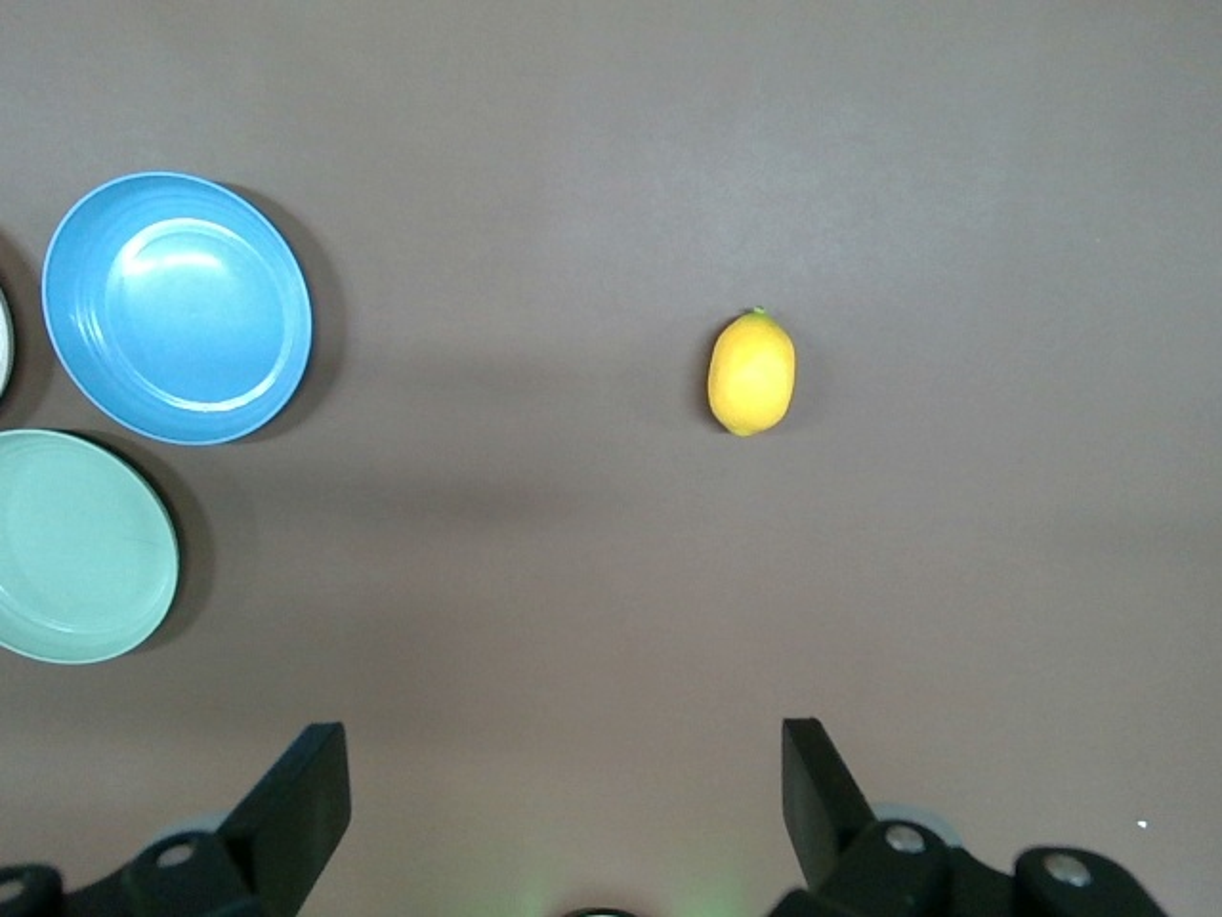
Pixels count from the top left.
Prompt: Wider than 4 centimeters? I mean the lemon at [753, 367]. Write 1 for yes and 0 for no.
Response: 1

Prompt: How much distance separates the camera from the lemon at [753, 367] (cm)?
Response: 51.5 centimeters

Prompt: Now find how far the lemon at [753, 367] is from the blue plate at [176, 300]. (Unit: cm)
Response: 43.7 centimeters

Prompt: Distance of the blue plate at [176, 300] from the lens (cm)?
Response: 56.0 centimeters

